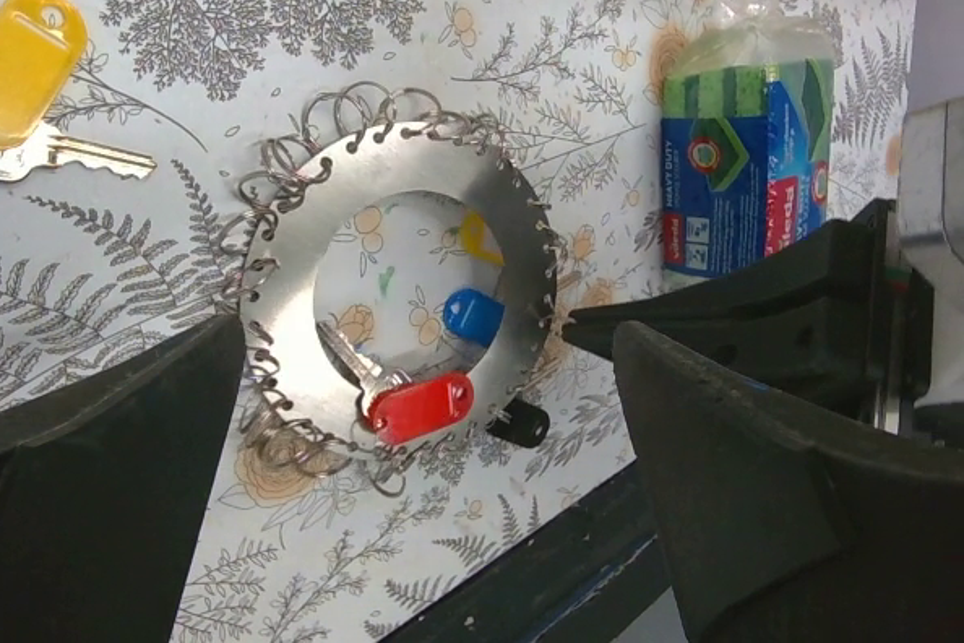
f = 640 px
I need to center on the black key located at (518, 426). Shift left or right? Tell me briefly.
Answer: Confirmed: right.
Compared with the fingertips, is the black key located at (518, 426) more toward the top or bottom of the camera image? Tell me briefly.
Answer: The black key located at (518, 426) is nearer the bottom of the camera image than the fingertips.
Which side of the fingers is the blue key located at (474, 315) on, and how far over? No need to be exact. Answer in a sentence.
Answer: It's 2 cm to the right.
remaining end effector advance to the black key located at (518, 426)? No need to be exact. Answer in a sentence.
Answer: I'd say 6 cm.
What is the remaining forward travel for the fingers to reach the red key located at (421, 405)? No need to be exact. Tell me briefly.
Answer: 4 cm or so.
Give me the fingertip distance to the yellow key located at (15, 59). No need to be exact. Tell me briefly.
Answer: Estimated at 14 cm.
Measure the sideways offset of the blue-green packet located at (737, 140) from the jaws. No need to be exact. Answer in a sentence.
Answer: It's 16 cm to the right.
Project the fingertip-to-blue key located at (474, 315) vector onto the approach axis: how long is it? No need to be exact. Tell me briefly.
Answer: Roughly 8 cm ahead of the tips.
